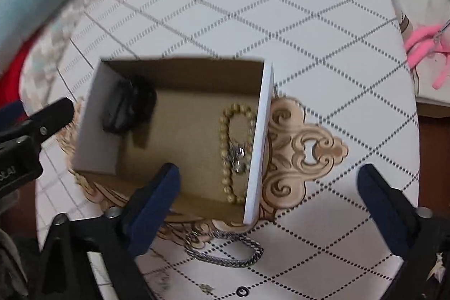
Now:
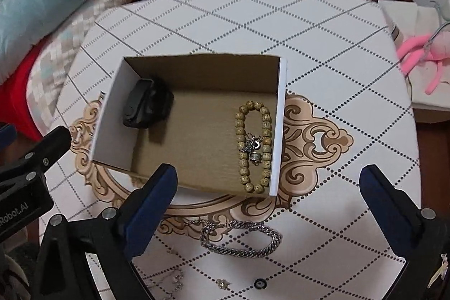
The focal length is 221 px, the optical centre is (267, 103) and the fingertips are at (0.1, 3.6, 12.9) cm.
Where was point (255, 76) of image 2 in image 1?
[239, 78]
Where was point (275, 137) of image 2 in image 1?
[255, 148]
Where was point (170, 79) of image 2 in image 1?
[153, 78]
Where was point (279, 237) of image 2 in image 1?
[261, 249]
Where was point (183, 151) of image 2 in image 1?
[166, 156]
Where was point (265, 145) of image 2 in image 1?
[249, 154]
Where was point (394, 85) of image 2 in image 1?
[398, 88]
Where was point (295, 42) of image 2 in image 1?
[289, 34]
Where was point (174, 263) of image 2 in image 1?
[160, 266]
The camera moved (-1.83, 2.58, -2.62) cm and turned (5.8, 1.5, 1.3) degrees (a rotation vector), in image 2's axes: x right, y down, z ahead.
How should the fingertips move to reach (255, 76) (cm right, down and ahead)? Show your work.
Same point in image 1: (239, 78)
Lens distortion: small
Corrected for the turn = (239, 78) rotated by (-5.8, -1.5, -1.3) degrees = (233, 101)
Disparity in y = 101 - 76 = 25 px
Pixels from centre = 101 - 103 = -2 px
Depth = (focal length · move down - pixels from centre · move ahead) / disparity = (221 · 2.58 - (-2) · (-2.62)) / 25 = (570.18 - 5.24) / 25 = 564.94 / 25 = 22.6 cm
Right of the camera = (x - centre x) · depth / focal length = (255 - 267) · 22.6 / 221 = -1.2 cm
Down from the camera = (y - centre y) · depth / focal length = (76 - 103) · 22.6 / 221 = -2.8 cm
Offset = (right, down, depth) - fingertips = (-1.2, -2.8, 22.6) - (0.1, 3.6, 12.9) = (-1.3, -6.4, 9.7) cm
Would closing now pinch that exact spot? no
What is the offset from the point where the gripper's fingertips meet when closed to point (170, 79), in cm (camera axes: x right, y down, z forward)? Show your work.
Same point in image 1: (153, 78)
Lens distortion: too large to triangulate
Depth by eye ≈ 23.5 cm
Right of the camera ≈ -11.1 cm
Down from the camera ≈ -2.7 cm
Offset = (right, down, depth) - fingertips = (-11.1, -2.7, 23.5) - (0.1, 3.6, 12.9) = (-11.2, -6.3, 10.6) cm
Would closing now pinch that exact spot? no
